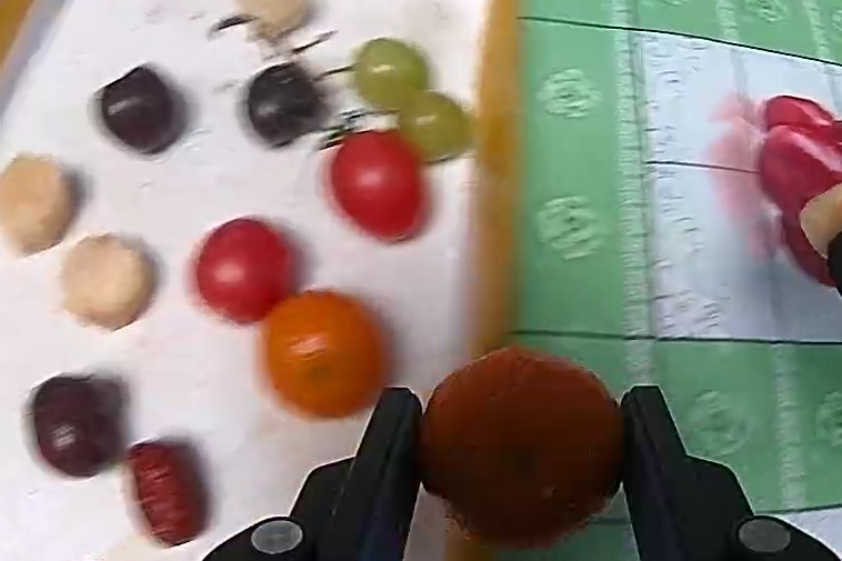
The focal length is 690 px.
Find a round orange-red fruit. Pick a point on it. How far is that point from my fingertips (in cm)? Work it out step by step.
Where the fingertips would meet: pixel (517, 408), depth ≈ 13.1 cm
Round orange-red fruit: pixel (522, 447), depth ≈ 10.3 cm
Forward = object depth - fingertip depth = 10.3 - 13.1 = -2.8 cm
Right of the fingertips ≈ 0.1 cm
Down from the fingertips ≈ -0.1 cm
Total distance = √(forward² + right² + down²) = √((-2.8)² + 0.1² + (-0.1)²) = 2.8 cm
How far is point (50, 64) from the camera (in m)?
0.22
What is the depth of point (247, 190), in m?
0.21
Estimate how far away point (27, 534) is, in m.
0.15
